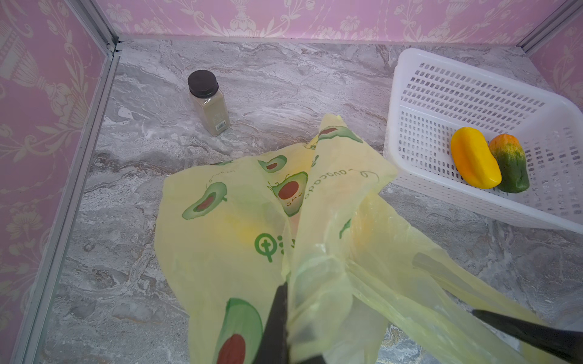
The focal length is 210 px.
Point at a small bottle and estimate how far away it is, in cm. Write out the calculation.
Position in the image: (203, 85)
Edge pixels: (196, 107), (223, 96)
Size in pixels = sqrt((223 - 196)**2 + (107 - 96)**2) = 29 px
Real size ~ 4.6 cm
Depth = focal length * real size / size in pixels = 210 * 4.6 / 29 = 33.3 cm
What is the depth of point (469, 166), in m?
0.393
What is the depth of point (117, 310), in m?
0.282
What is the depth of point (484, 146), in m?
0.396
